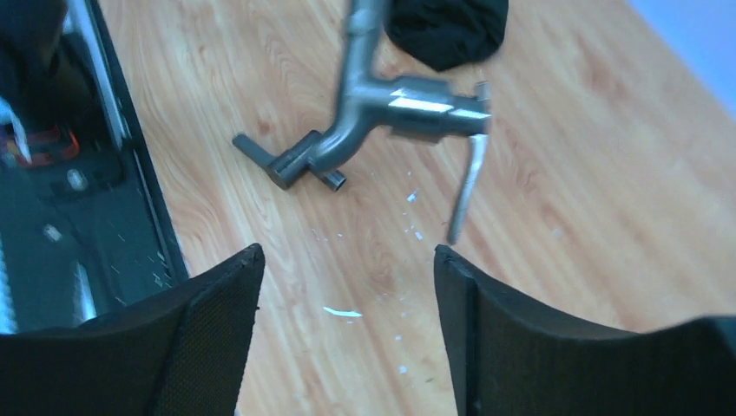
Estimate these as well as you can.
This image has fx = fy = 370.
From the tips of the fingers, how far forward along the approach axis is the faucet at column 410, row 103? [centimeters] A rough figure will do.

5cm.

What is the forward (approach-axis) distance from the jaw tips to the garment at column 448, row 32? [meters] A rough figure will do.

0.36m.

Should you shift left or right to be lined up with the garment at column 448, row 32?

Right.

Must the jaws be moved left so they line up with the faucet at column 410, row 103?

No.

